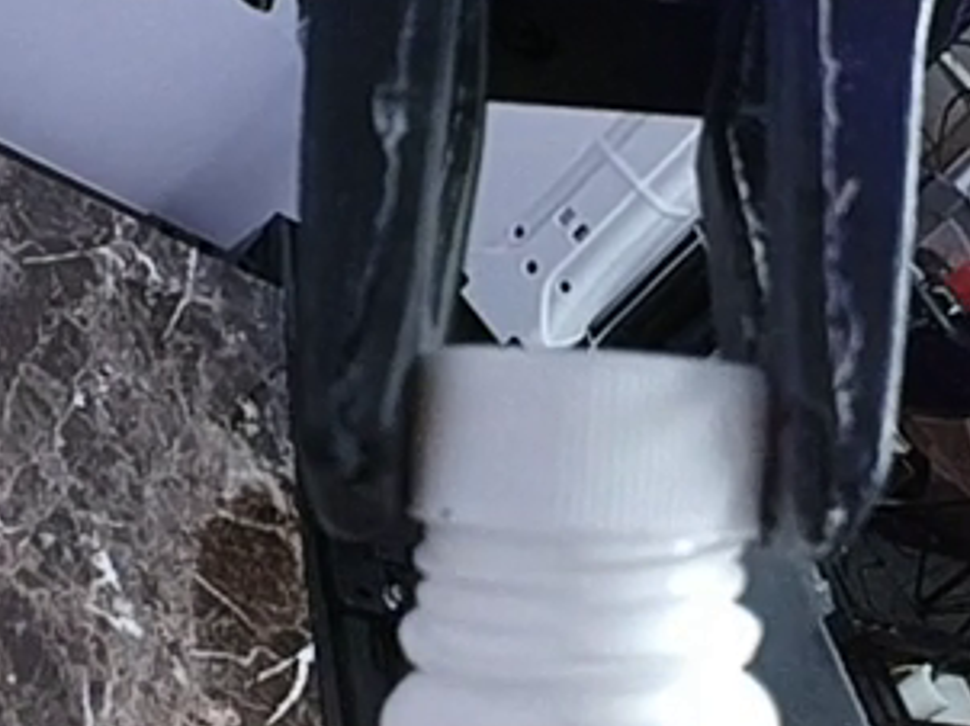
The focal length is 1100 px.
In the frame, which way do you look from the bottle to find the white cap near [544, 441]: down or up? Up
Is the white cap near [544, 441] narrower than a width of 0.94in? Yes or no? Yes
